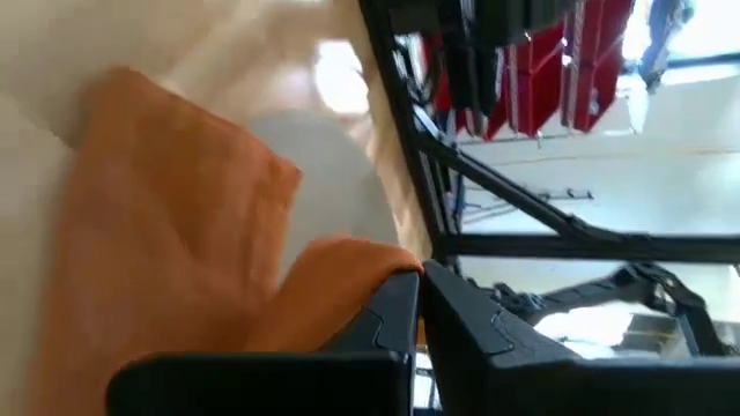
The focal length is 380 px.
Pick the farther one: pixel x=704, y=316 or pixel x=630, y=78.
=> Pixel x=630, y=78.
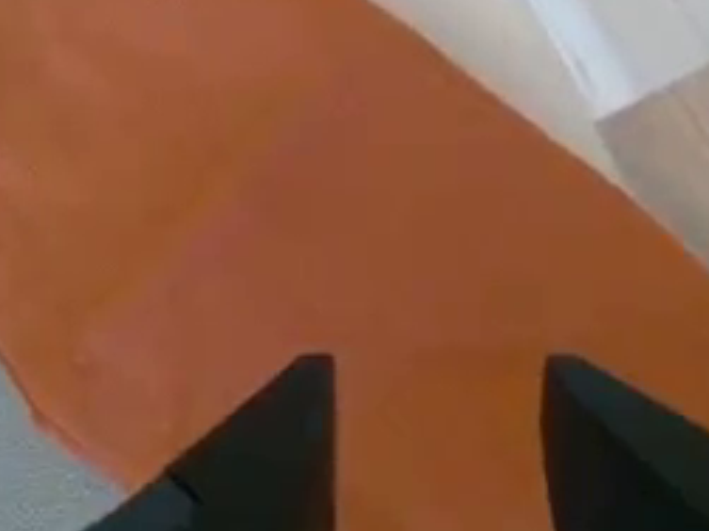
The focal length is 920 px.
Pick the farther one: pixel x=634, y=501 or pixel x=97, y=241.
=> Pixel x=97, y=241.
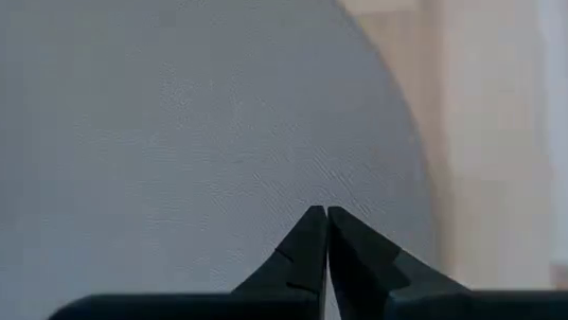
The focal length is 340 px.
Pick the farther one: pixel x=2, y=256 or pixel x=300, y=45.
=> Pixel x=2, y=256.
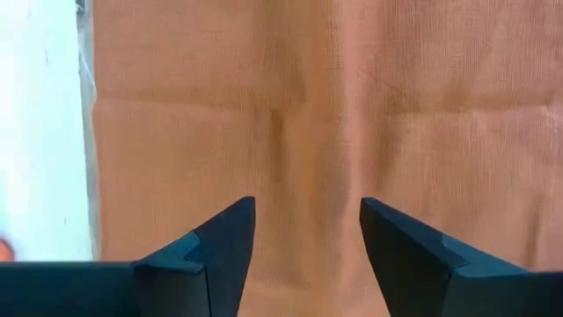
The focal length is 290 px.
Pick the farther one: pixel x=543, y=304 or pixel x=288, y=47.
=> Pixel x=288, y=47.
